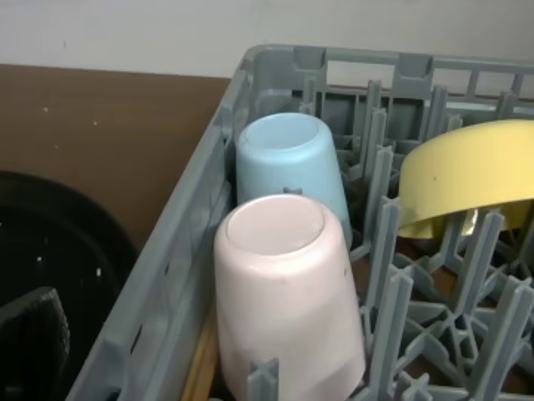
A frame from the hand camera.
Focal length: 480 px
Give the horizontal offset in the image from the fingertips to the blue cup.
0.3 centimeters to the left.

distance from camera to the blue cup?
A) 43.1 centimeters
B) 27.3 centimeters
B

